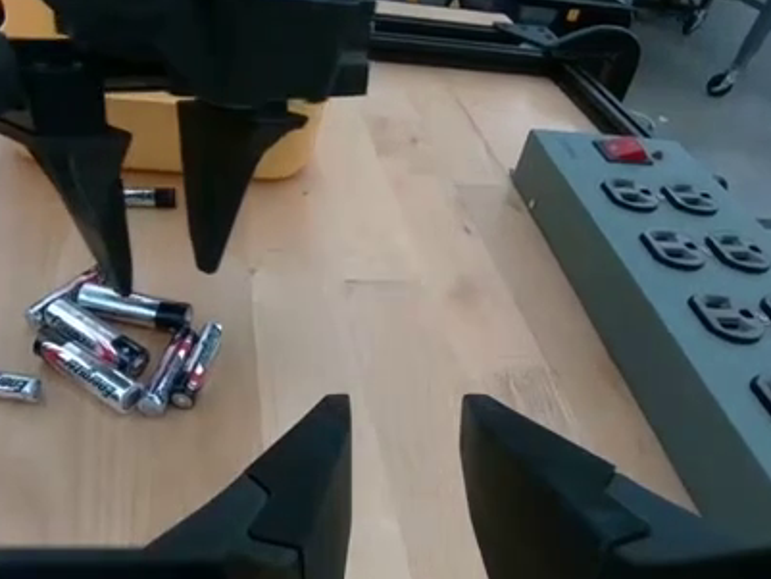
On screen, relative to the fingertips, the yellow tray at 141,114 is higher.
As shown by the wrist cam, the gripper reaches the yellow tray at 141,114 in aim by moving up.
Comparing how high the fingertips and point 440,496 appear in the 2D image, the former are higher.
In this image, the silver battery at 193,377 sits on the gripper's left.
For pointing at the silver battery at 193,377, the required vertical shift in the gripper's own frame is down.
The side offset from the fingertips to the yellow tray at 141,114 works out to 4.8 inches to the left.
